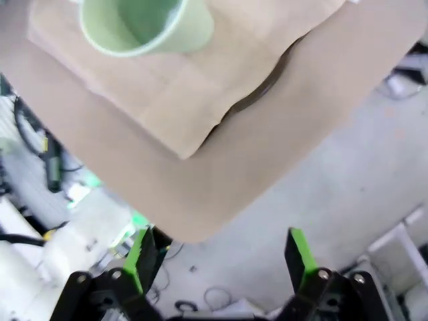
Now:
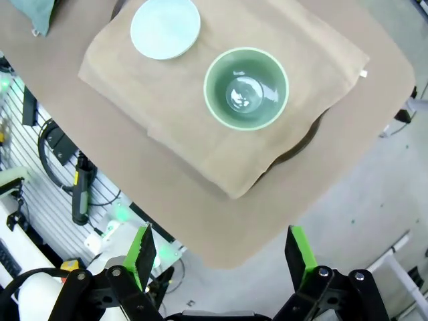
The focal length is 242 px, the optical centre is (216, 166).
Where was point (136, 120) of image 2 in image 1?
[77, 74]
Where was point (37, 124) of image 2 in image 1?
[12, 93]
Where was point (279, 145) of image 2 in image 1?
[237, 89]
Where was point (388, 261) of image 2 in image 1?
[399, 235]
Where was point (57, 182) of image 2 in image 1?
[33, 149]
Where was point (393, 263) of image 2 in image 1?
[404, 238]
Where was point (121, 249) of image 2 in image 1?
[84, 217]
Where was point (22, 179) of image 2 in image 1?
[1, 150]
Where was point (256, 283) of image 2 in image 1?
[258, 250]
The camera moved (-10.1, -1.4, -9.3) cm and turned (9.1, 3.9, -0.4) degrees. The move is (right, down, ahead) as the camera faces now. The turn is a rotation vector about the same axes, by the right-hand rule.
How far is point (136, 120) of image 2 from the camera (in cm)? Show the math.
Match in image 1: (77, 74)
Lens distortion: too large to triangulate
Depth ≈ 42.5 cm
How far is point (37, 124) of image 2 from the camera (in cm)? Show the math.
Match in image 1: (12, 93)
Lens distortion: too large to triangulate
Depth ≈ 60.7 cm
